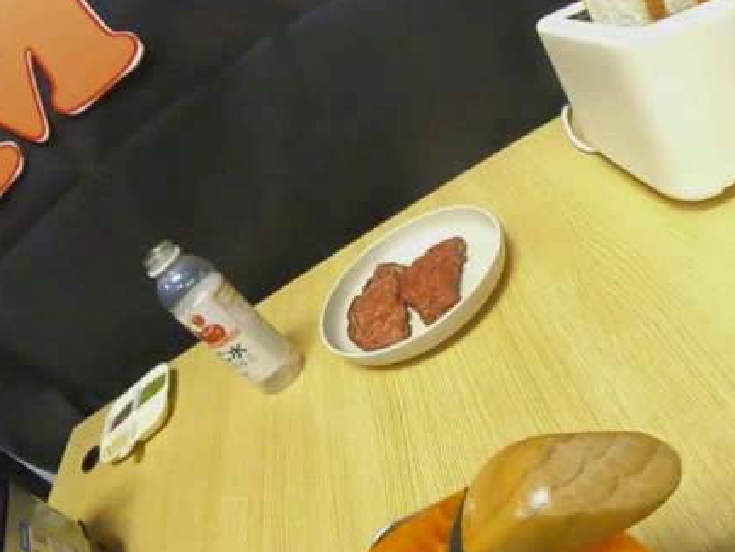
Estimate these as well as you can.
Estimate the distance that separates point (734, 121) and point (455, 259). Report lengths in cm. Reply in plain English.
Point (734, 121) and point (455, 259) sit about 28.0 cm from each other.
How much distance separates the camera from point (734, 121)? Report lengths in cm. Reply in plain English.
From the viewpoint of this photo, point (734, 121) is 30.3 cm away.
Calculate the distance from point (92, 549) to point (266, 222). Report lengths in cm. Reply in plain English.
The straight-line distance between point (92, 549) and point (266, 222) is 52.2 cm.
Estimate the extra distance from the camera to point (244, 213) compared with point (307, 21). Report lengths in cm. Reply in plain English.
The distance from the camera to point (244, 213) exceeds that to point (307, 21) by 14.1 cm.
I'd like the distance from the camera to point (298, 82). Report lengths in cm. Reply in plain English.
From the look of it, point (298, 82) is 64.2 cm from the camera.
